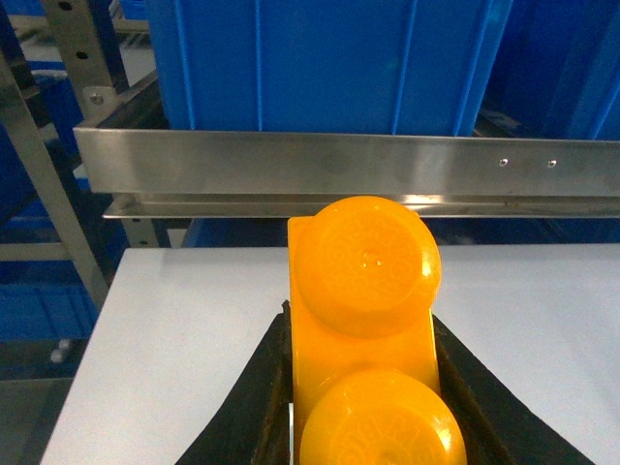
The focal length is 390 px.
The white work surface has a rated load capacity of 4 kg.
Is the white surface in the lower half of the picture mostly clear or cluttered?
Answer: Mostly clear
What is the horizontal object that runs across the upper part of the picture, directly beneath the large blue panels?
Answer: It is a silver-coloured metal beam.
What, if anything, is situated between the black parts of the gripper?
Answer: A smooth orange object with rounded ends is situated between the black parts.
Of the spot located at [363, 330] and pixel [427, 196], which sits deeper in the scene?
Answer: Pixel [427, 196], it's more distant.
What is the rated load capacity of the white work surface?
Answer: 4 kg
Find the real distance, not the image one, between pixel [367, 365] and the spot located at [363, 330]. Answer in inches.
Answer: I'd say 0.4 inches.
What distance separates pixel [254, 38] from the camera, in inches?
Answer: Roughly 12.8 inches.
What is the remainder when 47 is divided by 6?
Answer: The remainder is 5.
